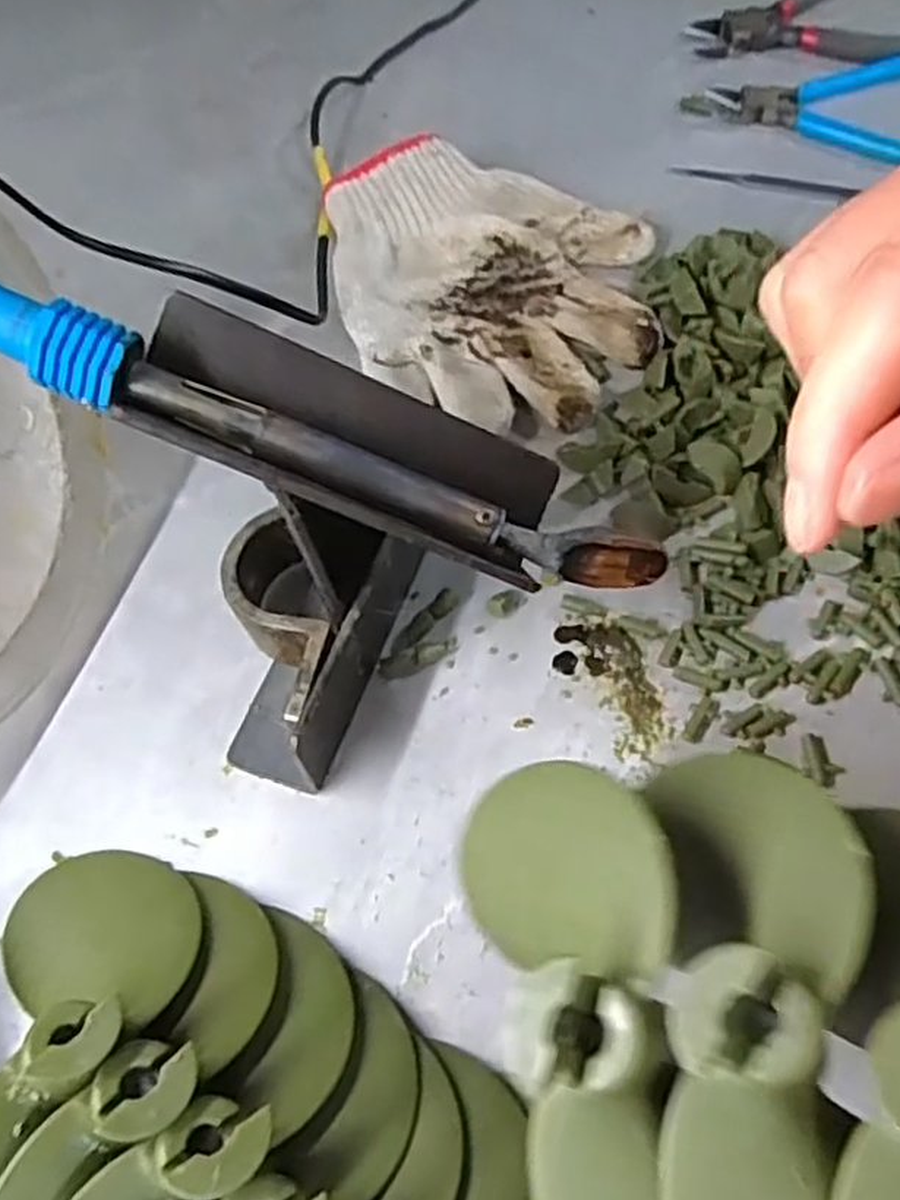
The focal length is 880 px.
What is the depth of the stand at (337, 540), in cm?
29.3
